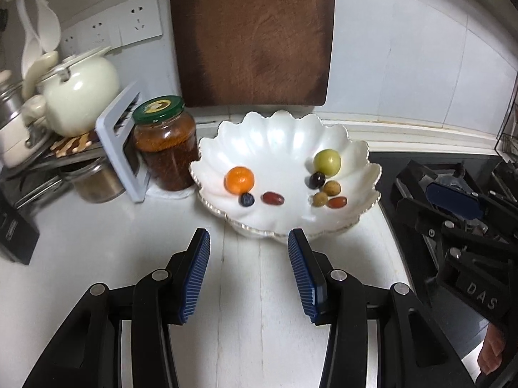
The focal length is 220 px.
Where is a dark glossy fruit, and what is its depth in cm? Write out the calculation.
Position in the image: (270, 197)
Edges: (261, 196), (284, 200)
Size in pixels = sqrt((284 - 261)^2 + (200 - 196)^2) = 23 px
True size ≈ 3.5 cm
Depth = focal length * true size / size in pixels = 220 * 3.5 / 23 = 33.5 cm
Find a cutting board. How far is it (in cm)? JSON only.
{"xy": [252, 2], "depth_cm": 26.2}
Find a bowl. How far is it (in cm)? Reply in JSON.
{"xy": [280, 146], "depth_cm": 42.2}
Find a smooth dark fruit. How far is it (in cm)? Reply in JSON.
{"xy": [246, 199], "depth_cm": 31.9}
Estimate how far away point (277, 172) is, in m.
0.380
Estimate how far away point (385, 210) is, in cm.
30.9
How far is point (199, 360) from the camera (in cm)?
17.5
